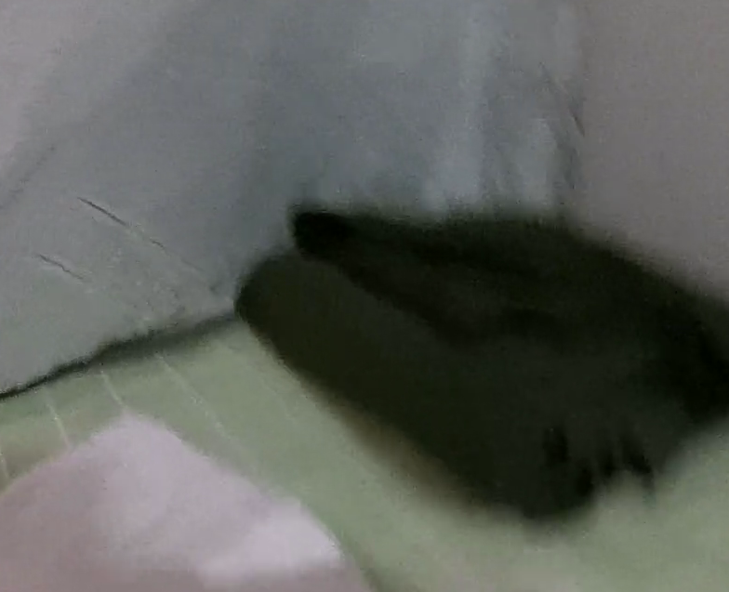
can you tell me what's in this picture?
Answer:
it's a blurry close-up of a dark, soft-looking folded thing on a pale green lined surface, with a greyish backdrop behind it and something pinkish-white at the bottom left.
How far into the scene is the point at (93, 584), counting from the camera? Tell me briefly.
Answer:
256 millimeters.
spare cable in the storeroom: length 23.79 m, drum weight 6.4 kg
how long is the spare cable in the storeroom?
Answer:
the spare cable is 23.79 m long.
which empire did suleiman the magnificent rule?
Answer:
the ottoman empire
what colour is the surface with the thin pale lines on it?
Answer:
pale green
